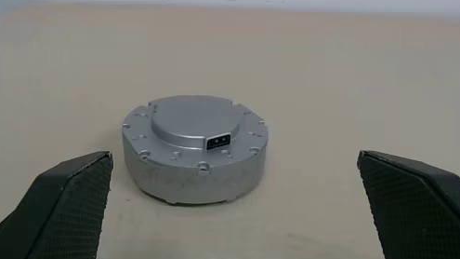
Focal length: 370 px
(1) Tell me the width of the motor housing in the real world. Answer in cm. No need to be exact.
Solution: 8
